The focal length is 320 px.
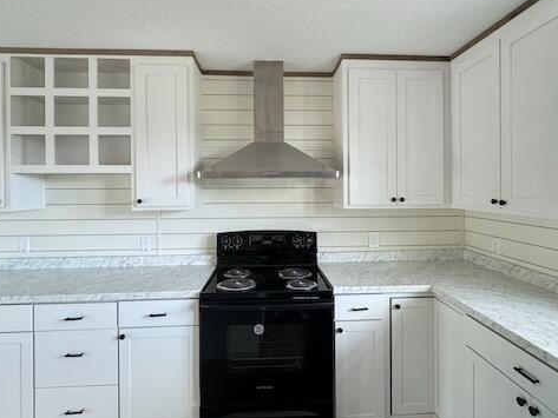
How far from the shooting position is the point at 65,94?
2.16 metres

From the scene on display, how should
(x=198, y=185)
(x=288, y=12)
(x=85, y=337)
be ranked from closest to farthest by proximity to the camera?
(x=288, y=12)
(x=85, y=337)
(x=198, y=185)

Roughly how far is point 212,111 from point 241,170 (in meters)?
0.72

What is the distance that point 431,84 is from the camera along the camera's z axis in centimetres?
224

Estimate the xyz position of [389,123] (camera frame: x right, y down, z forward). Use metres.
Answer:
(0.79, -0.62, 2.25)

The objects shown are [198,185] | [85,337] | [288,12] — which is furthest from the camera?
[198,185]

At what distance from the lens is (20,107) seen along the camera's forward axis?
221 centimetres

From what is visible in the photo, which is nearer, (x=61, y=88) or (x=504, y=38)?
(x=504, y=38)

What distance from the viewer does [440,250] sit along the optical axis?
2631mm

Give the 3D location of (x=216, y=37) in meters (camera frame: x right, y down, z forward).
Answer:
(-0.38, -1.06, 1.92)

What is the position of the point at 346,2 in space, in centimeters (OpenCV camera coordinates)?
(34, -103, 154)

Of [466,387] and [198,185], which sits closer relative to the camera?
[466,387]

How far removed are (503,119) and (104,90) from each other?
2486 millimetres

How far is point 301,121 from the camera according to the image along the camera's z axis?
258 cm

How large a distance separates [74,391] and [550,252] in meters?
2.86

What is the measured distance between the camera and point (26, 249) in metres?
2.46

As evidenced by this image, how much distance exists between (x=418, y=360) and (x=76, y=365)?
2.04 metres

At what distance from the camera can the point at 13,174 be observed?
2.17 meters

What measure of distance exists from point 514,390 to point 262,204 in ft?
5.97

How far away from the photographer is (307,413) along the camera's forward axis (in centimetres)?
196

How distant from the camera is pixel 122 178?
8.16 feet

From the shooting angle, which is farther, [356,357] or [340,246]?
[340,246]

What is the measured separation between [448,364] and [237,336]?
1230 millimetres
